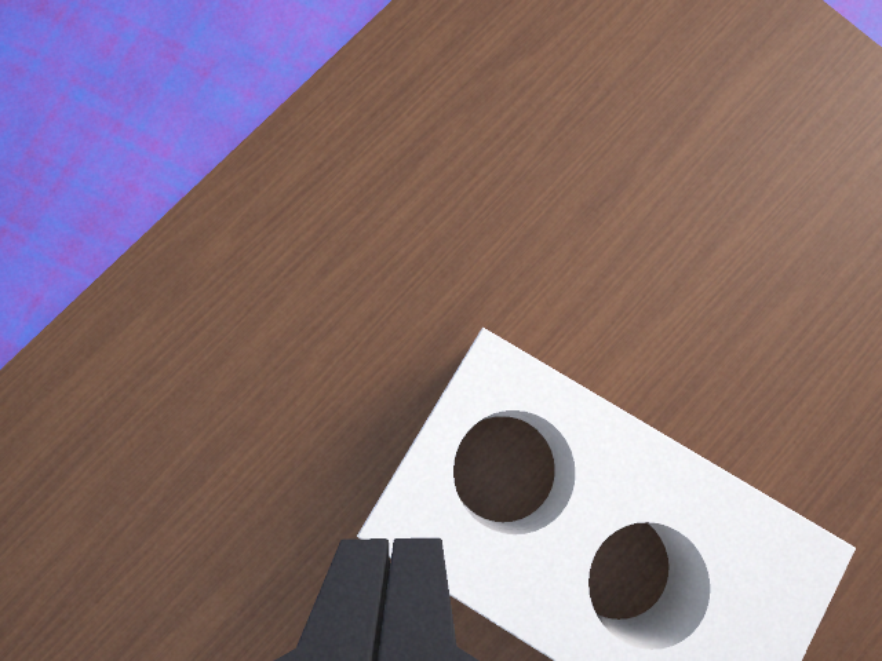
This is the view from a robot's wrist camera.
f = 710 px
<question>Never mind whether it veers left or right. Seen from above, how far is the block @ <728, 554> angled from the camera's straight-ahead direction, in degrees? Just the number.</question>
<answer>61</answer>
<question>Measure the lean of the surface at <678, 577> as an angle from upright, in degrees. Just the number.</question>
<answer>0</answer>
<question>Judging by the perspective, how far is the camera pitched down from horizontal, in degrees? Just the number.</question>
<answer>80</answer>
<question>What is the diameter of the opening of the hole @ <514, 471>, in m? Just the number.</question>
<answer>0.04</answer>
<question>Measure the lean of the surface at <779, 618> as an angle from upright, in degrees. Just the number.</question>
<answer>90</answer>
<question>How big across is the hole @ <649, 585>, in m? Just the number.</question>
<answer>0.04</answer>
